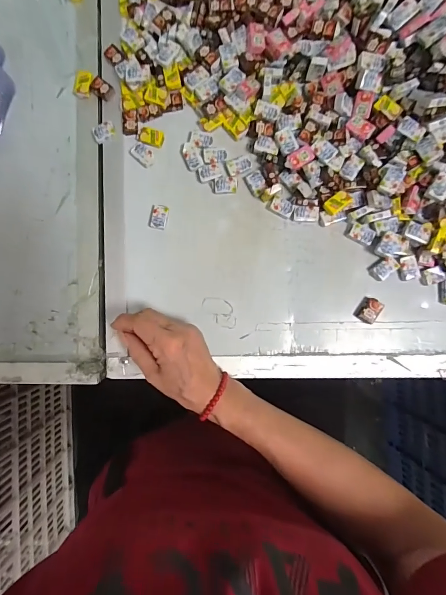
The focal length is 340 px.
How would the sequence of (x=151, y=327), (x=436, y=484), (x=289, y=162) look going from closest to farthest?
(x=151, y=327), (x=289, y=162), (x=436, y=484)

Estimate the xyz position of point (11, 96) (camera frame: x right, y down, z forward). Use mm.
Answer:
(-254, -240, 374)

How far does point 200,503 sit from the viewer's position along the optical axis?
0.28 m

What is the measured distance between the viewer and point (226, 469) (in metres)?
0.37

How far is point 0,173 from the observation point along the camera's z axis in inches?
14.87

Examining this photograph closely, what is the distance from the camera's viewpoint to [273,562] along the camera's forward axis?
0.719 ft

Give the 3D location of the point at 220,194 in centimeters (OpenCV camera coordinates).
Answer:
(-0.6, -11.6, 37.9)

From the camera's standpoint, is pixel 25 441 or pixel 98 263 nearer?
pixel 98 263

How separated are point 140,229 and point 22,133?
0.19 m

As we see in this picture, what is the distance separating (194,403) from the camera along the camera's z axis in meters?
0.32

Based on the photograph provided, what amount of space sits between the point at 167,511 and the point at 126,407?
0.27 metres

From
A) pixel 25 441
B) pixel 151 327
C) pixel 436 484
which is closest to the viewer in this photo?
pixel 151 327

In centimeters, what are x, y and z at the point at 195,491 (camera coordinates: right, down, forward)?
(-2.7, 17.5, 30.7)

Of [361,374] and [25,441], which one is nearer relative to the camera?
[361,374]

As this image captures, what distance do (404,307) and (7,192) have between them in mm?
473

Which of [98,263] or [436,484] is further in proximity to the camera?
[436,484]

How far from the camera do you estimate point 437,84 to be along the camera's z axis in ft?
1.18

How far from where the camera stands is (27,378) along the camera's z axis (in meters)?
0.38

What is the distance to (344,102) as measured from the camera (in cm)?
36.8

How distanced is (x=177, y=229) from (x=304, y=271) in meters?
0.15

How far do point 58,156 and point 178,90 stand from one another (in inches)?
6.29

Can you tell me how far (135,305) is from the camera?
1.239 ft

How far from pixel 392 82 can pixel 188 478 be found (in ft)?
1.48
